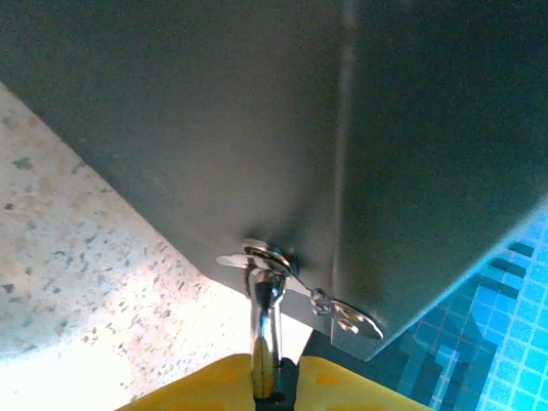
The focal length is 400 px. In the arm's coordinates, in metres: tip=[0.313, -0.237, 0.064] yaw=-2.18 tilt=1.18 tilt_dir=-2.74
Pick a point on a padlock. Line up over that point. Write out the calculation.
Padlock: at (265, 306)
Going straight down, the gripper lands at: (97, 285)
Gap right in the image ≈ 0.007 m
Gap up in the image ≈ 0.023 m, after correcting for the viewing angle (in raw pixels, the point is below the landing spot)
Image right, in the arm's axes = (cos(yaw), sin(yaw)) = (cos(-2.18), sin(-2.18)) = (-0.572, -0.820)
Image up, in the arm's axes = (-sin(yaw), cos(yaw)) = (0.820, -0.572)
Move = gap right × image right + gap up × image up = 0.007 × (-0.572, -0.820) + 0.023 × (0.820, -0.572) = (0.015, -0.019) m
Goal = tip + move = (0.313, -0.237) + (0.015, -0.019) = (0.328, -0.256) m
Distance to move = √(0.015² + (-0.019)²) = 0.024 m
Already lined up (within 0.02 m)? 0.024 ≥ 0.02, so no
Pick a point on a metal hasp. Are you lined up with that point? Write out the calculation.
Metal hasp: at (261, 257)
Going straight down, the gripper lands at: (97, 285)
Gap right in the image ≈ 0.015 m
Gap up in the image ≈ 0.025 m
Image right, in the arm's axes = (cos(yaw), sin(yaw)) = (cos(-2.18), sin(-2.18)) = (-0.572, -0.820)
Image up, in the arm's axes = (-sin(yaw), cos(yaw)) = (0.820, -0.572)
Move = gap right × image right + gap up × image up = 0.015 × (-0.572, -0.820) + 0.025 × (0.820, -0.572) = (0.012, -0.027) m
Goal = tip + move = (0.313, -0.237) + (0.012, -0.027) = (0.325, -0.264) m
Distance to move = √(0.012² + (-0.027)²) = 0.030 m
Lined up (within 0.02 m)? 0.030 ≥ 0.02, so no
